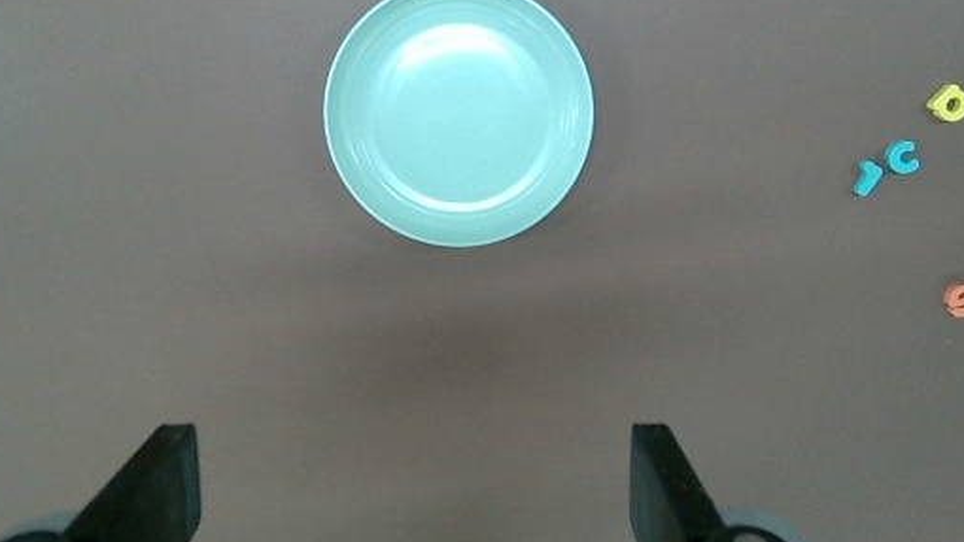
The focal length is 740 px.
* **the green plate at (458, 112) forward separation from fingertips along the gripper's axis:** 40.1 cm.
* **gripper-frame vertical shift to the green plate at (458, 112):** 6.6 cm up.
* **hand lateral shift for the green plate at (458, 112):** 0.6 cm to the right.
